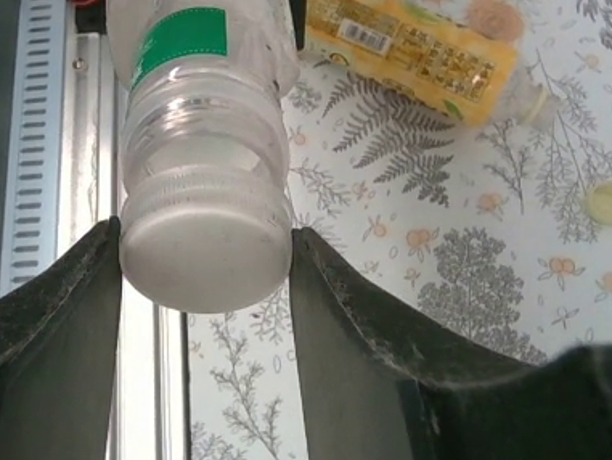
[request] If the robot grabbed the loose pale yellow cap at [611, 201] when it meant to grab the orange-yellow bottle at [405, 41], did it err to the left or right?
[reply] Right.
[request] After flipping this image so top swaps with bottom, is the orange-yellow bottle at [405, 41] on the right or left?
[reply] Right.
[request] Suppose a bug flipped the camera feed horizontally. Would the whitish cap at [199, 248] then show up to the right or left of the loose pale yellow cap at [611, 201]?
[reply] Right.
